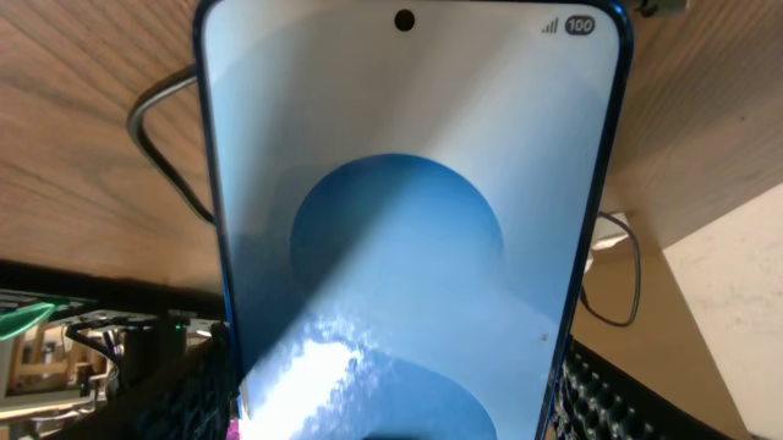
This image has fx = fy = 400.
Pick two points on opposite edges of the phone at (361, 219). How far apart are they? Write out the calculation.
Physical size ≈ 7.1 cm
Edges: (215, 218), (594, 221)
Apparent size = √((594 - 215)² + (221 - 218)²) = 379 px
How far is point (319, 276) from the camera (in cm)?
7.9
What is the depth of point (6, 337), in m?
0.337
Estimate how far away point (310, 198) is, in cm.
7.4
